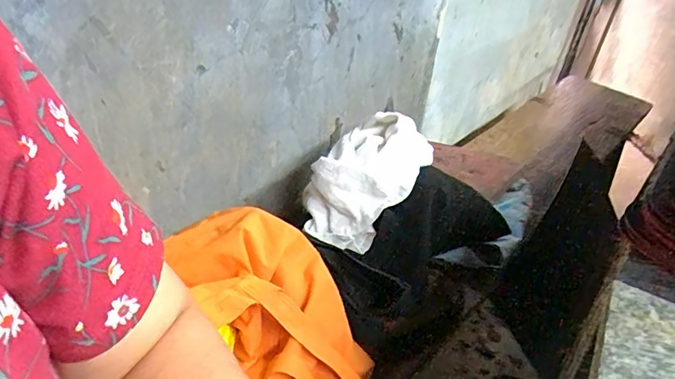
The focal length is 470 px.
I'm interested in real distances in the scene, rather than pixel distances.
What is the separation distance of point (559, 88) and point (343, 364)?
3.524 ft

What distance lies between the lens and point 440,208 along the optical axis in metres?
0.687

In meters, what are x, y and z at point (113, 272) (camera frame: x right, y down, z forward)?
(-0.115, 0.043, 0.243)

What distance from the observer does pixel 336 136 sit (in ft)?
2.817

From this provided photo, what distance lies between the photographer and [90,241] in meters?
0.228

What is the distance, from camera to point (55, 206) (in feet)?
0.671

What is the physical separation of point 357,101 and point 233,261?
0.486 metres

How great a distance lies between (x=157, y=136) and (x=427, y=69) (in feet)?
2.262

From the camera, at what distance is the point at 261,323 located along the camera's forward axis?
0.488 metres

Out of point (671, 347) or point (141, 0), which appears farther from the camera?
point (141, 0)

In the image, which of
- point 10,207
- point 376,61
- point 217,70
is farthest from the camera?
point 376,61

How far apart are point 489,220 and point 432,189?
0.100 meters

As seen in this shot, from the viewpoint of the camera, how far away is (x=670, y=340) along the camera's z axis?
294mm

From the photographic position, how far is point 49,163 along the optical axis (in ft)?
0.664

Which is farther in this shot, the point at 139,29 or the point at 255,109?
the point at 255,109

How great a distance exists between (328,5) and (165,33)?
0.896 feet

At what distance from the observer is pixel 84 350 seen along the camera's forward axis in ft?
0.780

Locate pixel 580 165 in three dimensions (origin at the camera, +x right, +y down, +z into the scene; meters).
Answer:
(0.590, -0.057, 1.142)

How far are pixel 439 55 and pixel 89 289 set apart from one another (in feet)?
3.450

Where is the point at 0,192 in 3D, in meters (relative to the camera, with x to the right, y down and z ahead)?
(-0.130, 0.001, 0.182)

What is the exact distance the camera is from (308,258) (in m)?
0.531

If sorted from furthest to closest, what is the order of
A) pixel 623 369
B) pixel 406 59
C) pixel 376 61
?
pixel 406 59 > pixel 376 61 > pixel 623 369

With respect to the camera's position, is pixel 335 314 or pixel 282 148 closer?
pixel 335 314
